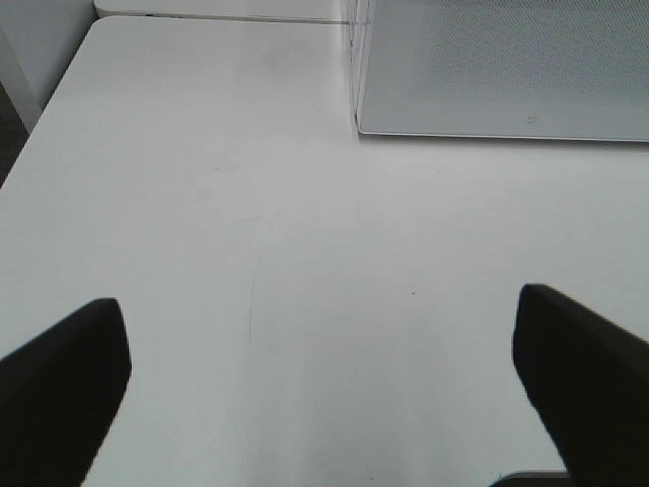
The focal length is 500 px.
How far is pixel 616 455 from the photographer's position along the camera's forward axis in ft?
0.287

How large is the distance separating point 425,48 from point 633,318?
0.966 feet

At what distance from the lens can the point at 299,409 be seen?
14.29 inches

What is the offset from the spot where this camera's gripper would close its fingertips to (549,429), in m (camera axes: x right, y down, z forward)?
(0.050, 0.014, -0.010)

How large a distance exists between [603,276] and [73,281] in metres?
0.460

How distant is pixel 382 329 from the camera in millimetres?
407

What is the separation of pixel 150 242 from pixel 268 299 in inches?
4.94

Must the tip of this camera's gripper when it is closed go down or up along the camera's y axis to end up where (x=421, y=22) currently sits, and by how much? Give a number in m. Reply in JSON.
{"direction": "up", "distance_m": 0.208}

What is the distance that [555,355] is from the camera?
0.346ft

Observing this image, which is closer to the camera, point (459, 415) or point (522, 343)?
point (522, 343)

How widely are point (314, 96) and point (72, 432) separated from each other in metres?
0.548

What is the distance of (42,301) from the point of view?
414mm

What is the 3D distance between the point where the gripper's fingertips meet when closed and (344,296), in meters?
0.308

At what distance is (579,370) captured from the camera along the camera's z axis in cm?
9.8

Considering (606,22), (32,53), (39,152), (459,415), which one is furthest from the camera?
(32,53)

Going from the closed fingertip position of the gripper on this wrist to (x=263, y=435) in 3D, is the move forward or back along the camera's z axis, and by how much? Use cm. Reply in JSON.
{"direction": "forward", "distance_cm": 23.0}

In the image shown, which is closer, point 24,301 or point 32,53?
point 24,301

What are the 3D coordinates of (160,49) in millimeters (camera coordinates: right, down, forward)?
(-215, -228, 669)

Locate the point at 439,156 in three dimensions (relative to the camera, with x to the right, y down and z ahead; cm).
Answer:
(12.7, -7.0, 54.3)

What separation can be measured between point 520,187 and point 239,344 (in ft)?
1.059

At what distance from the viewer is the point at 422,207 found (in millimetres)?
495

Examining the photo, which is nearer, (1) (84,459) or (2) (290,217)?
(1) (84,459)

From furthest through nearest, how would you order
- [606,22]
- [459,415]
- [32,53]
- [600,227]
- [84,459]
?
[32,53] > [600,227] > [606,22] > [459,415] > [84,459]

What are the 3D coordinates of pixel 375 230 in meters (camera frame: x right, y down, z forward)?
(0.051, 0.009, 0.475)

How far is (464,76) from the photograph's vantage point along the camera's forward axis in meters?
0.491

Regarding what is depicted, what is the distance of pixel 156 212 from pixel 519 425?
1.176 ft

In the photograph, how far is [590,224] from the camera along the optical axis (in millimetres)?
485
